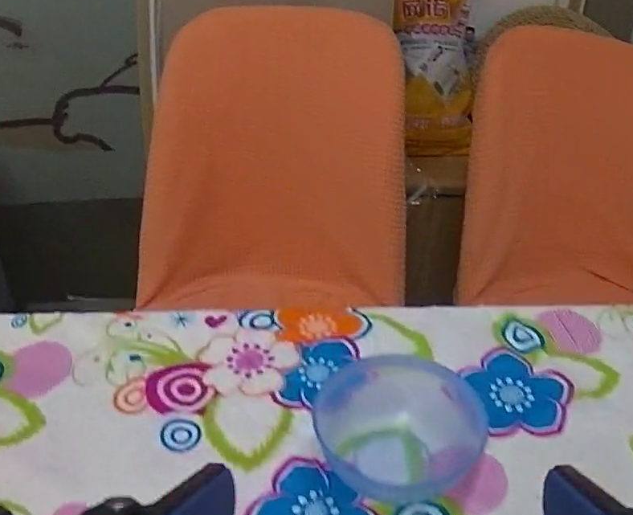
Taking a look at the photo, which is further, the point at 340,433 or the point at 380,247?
the point at 380,247

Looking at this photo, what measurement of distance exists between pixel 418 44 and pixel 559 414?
0.912 m

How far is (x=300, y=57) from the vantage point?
0.789 meters

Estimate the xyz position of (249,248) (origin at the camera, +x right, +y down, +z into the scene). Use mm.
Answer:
(-98, -14, 874)

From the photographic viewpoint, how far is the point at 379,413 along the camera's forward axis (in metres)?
0.380

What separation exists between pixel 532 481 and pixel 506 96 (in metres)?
0.634

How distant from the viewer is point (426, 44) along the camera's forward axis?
44.12 inches

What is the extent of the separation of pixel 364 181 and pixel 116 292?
1.029m

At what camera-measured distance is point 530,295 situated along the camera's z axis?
0.883 metres

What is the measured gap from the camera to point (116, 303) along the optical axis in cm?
159.1

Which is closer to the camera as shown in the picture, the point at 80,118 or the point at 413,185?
the point at 413,185

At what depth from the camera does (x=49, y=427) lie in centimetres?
36.3

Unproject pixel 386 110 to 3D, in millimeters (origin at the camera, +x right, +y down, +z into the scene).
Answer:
(91, -200, 791)

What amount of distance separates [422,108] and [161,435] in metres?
0.943

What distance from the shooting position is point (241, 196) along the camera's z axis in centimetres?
84.3

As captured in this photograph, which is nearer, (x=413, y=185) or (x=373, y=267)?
(x=373, y=267)

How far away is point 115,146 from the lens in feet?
4.577

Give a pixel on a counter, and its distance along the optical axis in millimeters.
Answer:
(582,404), 388 millimeters
